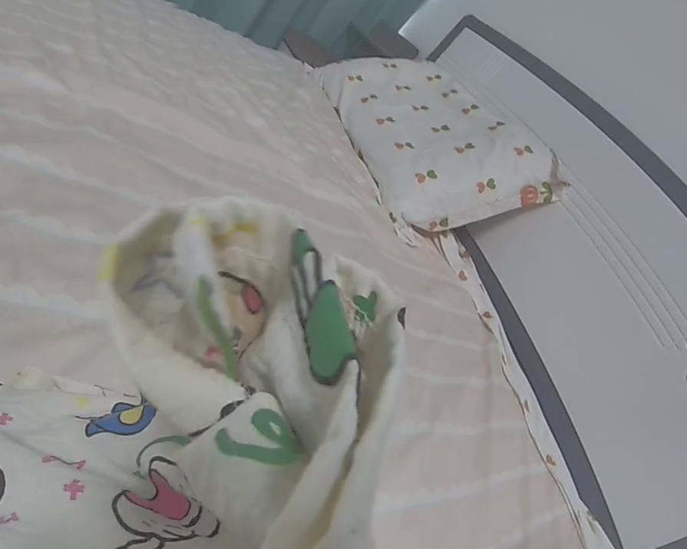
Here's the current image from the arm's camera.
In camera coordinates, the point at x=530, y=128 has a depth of 91.9 cm.
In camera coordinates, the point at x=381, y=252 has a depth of 65.0 cm.
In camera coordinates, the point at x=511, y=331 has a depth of 81.6 cm.
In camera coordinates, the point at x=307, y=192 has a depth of 61.3 cm.
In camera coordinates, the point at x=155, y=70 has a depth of 57.7 cm.
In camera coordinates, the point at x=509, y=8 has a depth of 108.2 cm.
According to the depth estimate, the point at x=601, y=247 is 72.9 cm from the camera.
